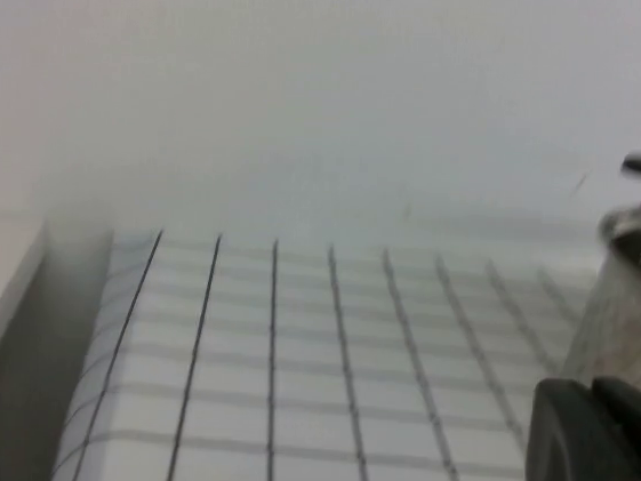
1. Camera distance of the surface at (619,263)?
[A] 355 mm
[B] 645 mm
A
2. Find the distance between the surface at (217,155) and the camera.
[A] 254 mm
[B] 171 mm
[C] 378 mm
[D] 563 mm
D
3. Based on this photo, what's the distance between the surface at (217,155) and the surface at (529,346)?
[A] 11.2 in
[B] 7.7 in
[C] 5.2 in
A
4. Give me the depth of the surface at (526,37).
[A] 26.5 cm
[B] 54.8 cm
B
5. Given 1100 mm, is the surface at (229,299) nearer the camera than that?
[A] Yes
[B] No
A
